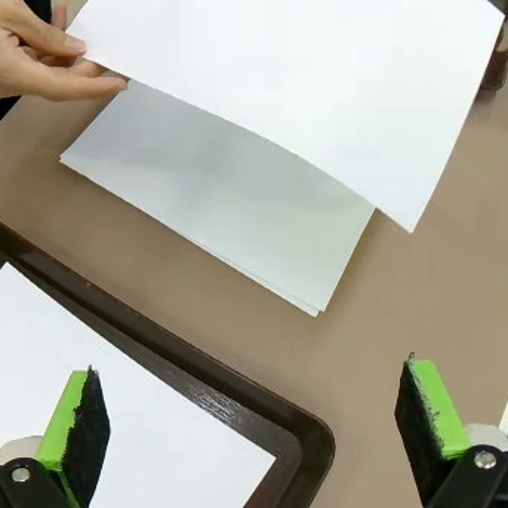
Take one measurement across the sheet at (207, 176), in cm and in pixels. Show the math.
Actual size ≈ 29.3 cm
Edge pixels: (102, 113), (347, 261)
Apparent size = √((347 - 102)² + (261 - 113)²) = 286 px
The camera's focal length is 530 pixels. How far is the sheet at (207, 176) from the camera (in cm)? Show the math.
Distance = focal length × actual size / apparent size = 530 × 29.3 / 286 = 54.3 cm
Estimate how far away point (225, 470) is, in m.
0.411
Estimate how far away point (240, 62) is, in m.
0.373
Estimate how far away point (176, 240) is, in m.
0.497
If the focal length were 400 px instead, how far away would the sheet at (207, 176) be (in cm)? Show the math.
Distance = focal length × actual size / apparent size = 400 × 29.3 / 286 = 41.0 cm
